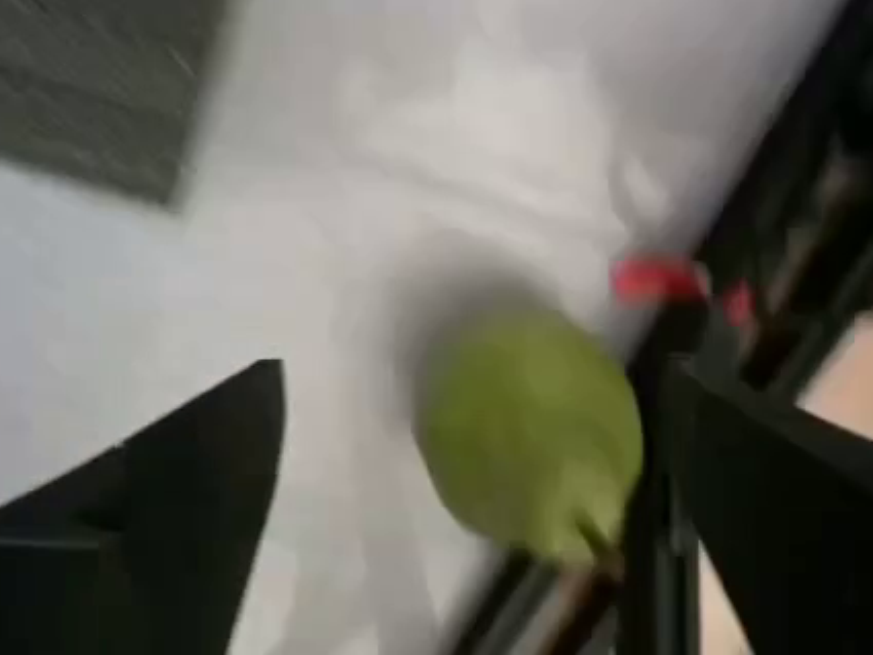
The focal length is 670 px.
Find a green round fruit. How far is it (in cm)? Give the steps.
Position in the image: (530, 426)
Edge pixels: (497, 538), (570, 320)
Size in pixels = sqrt((570 - 497)^2 + (538 - 320)^2) = 230 px
Real size: about 7.0 cm
Distance from the camera = focal length * real size / size in pixels = 670 * 7.0 / 230 = 20.4 cm
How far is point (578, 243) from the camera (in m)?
0.234
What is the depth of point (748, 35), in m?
0.209
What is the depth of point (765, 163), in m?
0.223
